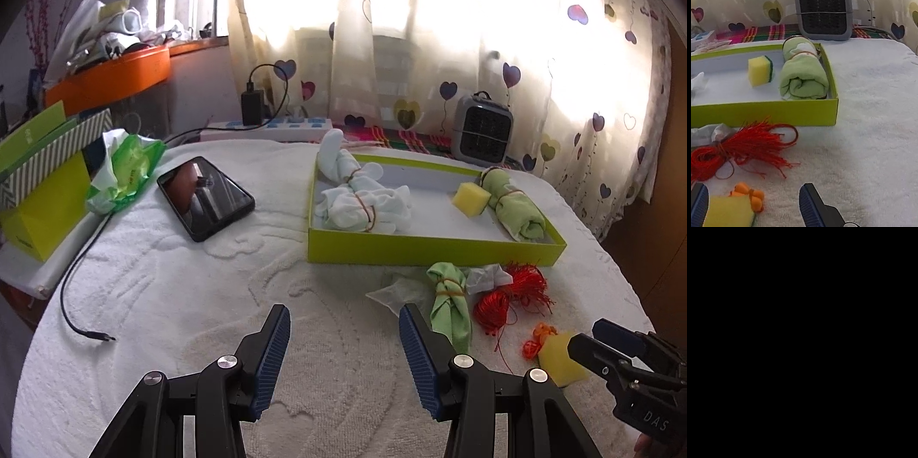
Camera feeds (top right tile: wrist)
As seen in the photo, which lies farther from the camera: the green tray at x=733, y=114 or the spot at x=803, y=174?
the green tray at x=733, y=114

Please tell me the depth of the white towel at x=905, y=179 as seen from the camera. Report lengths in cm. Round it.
16 centimeters

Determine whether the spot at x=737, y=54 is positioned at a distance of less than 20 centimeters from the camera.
no

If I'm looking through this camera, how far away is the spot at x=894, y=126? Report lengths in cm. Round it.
22 centimeters

